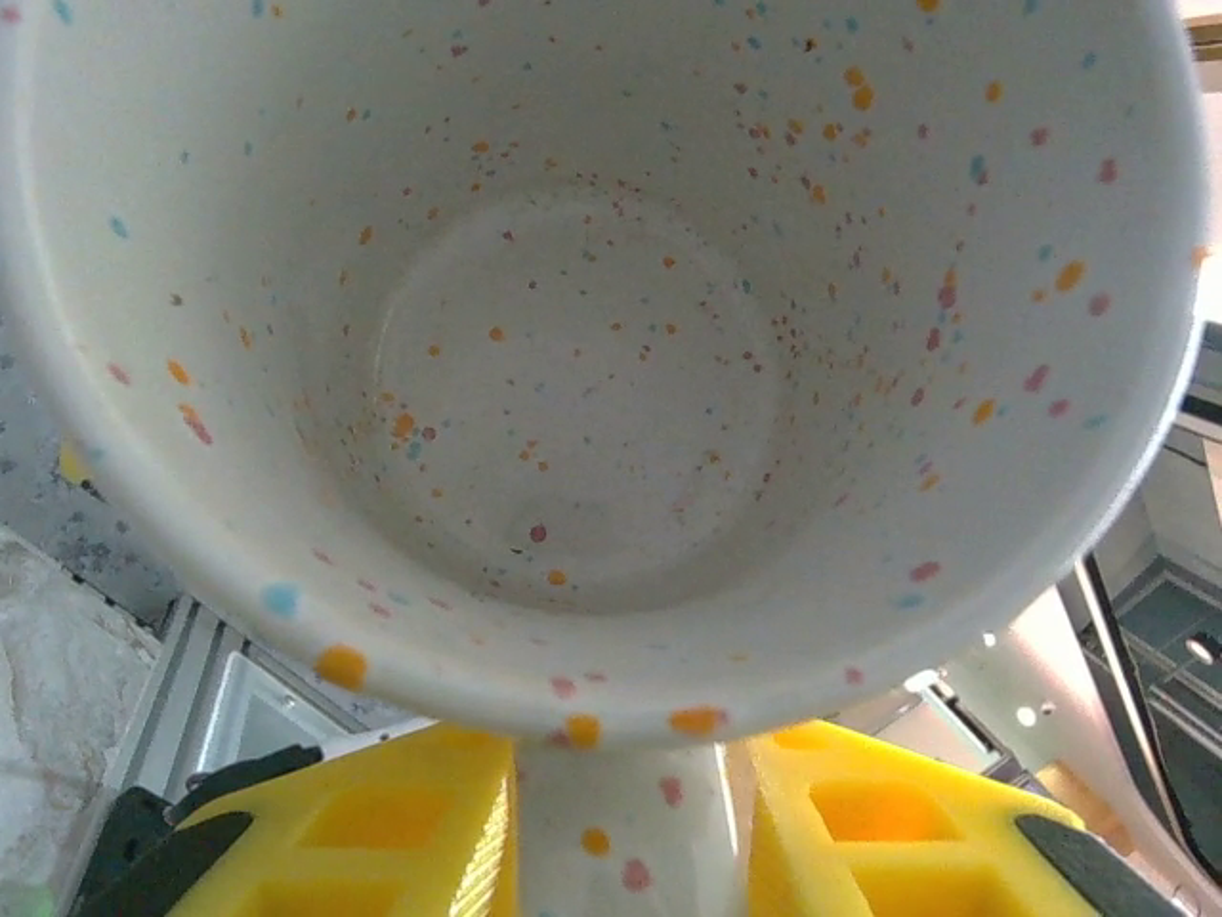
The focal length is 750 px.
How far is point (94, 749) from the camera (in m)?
0.484
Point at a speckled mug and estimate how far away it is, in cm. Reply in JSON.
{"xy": [631, 371], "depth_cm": 13.3}
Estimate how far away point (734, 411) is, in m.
0.128
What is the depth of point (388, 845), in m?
0.070
